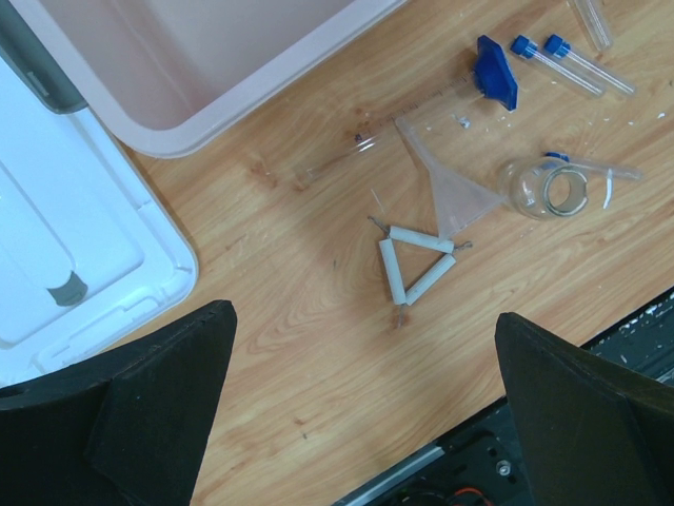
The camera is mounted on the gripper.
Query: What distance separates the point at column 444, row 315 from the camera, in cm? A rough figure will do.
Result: 39
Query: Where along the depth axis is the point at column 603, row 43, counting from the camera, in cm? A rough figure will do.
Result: 35
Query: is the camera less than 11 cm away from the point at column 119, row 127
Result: No.
